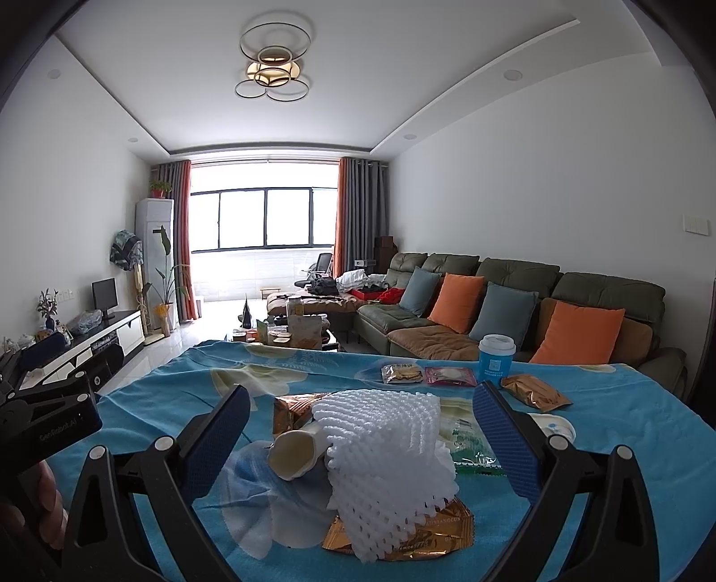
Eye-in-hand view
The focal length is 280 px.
Judging from the image, how far is the green sofa near 519,273 from the upright blue cup near 496,361? In m, please.
=> The upright blue cup near 496,361 lies at a distance from the green sofa near 519,273 of about 1.48 m.
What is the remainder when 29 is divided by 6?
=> The remainder is 5.
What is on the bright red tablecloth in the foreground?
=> The tablecloth is blue, not red.
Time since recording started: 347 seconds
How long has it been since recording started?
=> It has been 347 seconds since recording started.
What depth does the camera see the spot at pixel 220,220 at? In m, please.
=> The distance between the lens and the spot at pixel 220,220 is 4.41 m.
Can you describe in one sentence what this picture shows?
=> A living room with a long sofa and a bright window, seen over a cloth-covered table holding snack packets, cups and white foam netting, with black gripper jaws in front.
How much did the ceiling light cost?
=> The photo can't tell us what the ceiling light cost.
